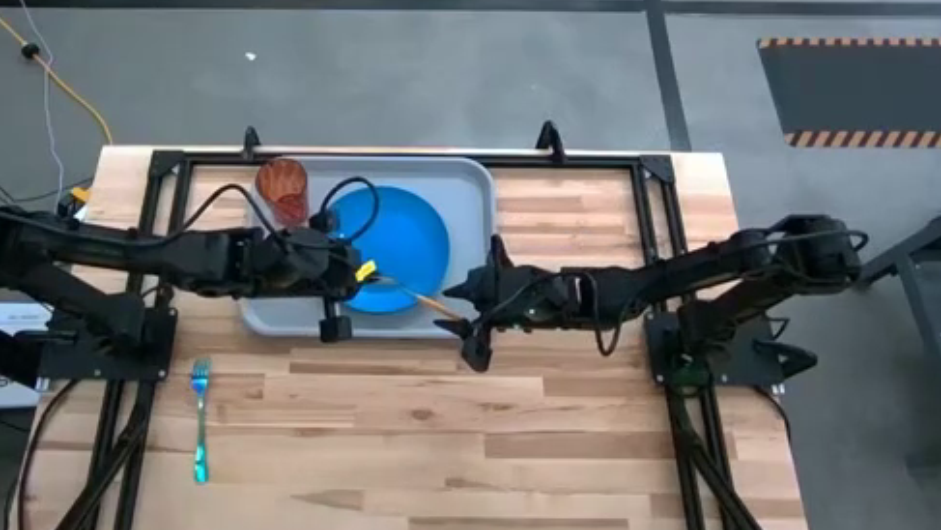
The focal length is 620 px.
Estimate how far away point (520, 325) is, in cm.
85.9
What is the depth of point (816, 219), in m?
0.701
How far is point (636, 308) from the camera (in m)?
0.777
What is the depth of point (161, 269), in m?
0.722
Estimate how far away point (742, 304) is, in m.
0.814
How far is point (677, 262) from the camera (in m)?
0.739
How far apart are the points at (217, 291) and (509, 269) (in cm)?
42.9
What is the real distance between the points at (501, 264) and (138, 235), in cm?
49.5
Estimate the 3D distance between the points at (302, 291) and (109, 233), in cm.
23.8
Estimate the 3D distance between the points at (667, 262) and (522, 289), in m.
0.177
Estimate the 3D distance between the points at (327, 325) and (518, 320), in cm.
26.3
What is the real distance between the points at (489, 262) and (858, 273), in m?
0.440
